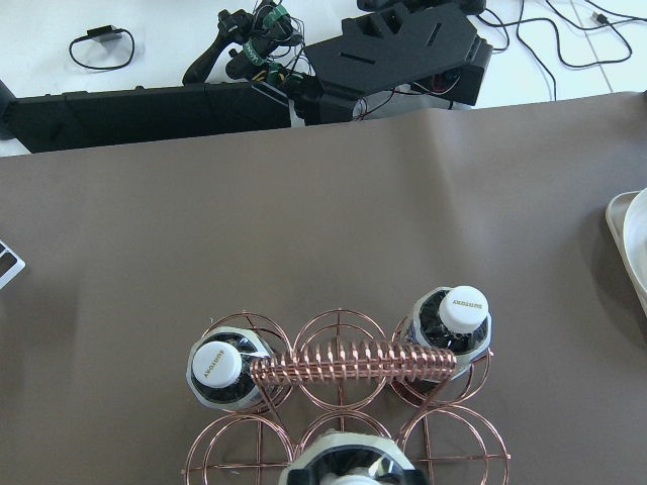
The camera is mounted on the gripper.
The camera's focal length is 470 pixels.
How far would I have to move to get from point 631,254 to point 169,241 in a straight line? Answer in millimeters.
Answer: ~558mm
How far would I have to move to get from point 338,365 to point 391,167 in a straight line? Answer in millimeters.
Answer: ~449mm
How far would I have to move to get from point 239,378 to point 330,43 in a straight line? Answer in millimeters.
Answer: ~540mm
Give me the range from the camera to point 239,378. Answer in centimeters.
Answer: ~33cm
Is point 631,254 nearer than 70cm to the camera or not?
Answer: Yep
